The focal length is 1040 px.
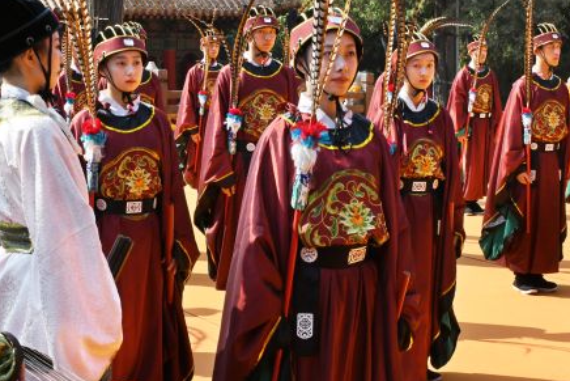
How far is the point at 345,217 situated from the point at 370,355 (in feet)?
1.72

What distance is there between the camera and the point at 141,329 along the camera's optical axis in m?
5.20

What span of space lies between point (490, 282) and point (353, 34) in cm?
568

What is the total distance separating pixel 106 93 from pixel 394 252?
83.0 inches

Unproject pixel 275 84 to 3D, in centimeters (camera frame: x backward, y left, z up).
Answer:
(-867, 8, 87)

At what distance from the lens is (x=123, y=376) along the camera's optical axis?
5173mm

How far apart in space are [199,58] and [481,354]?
1613 centimetres

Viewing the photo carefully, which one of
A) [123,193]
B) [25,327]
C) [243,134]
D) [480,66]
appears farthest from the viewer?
[480,66]

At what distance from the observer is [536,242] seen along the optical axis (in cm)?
869

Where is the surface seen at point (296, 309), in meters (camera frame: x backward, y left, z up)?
(-3.66, -0.04, -0.42)

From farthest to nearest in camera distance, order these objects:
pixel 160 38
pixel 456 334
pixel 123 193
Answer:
pixel 160 38
pixel 456 334
pixel 123 193

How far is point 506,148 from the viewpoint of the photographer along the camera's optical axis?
865 cm

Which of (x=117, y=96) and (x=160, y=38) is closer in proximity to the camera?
(x=117, y=96)

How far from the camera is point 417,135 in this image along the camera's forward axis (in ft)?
20.6

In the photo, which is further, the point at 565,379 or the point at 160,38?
the point at 160,38

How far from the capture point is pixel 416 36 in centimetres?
697

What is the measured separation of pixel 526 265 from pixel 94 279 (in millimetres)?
5969

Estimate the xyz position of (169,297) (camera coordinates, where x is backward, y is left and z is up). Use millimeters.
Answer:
(-5297, 596, -552)

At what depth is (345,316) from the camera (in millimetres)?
3692

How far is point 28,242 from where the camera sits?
3446 mm

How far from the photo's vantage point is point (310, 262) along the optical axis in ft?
12.1

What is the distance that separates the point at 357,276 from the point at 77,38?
176 centimetres

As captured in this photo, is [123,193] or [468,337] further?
[468,337]
